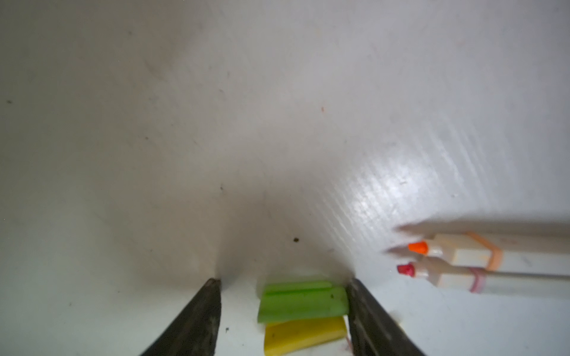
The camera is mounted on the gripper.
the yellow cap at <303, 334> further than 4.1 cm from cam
yep
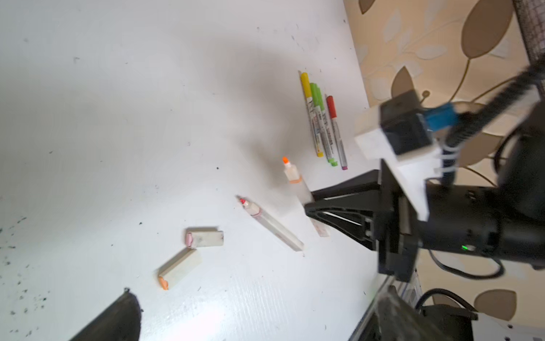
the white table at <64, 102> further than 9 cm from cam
yep
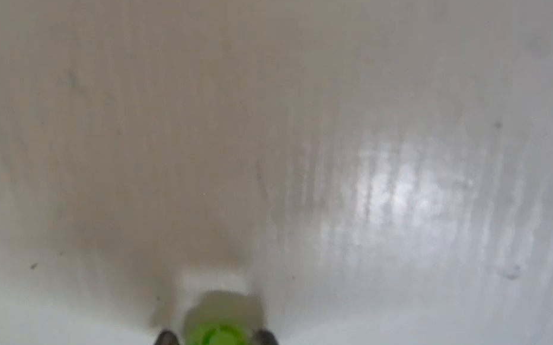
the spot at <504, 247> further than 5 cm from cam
yep
